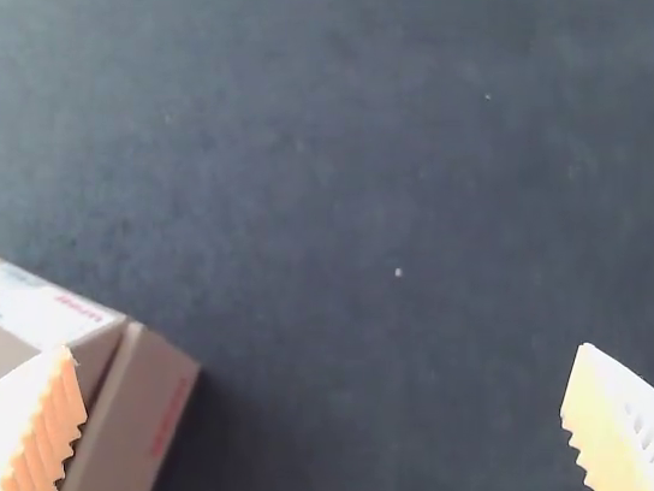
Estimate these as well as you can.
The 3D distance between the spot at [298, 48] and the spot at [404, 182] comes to 120 millimeters.
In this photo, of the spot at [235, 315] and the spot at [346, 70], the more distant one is the spot at [346, 70].
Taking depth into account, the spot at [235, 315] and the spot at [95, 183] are 129 millimeters apart.
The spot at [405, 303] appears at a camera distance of 340 millimeters.
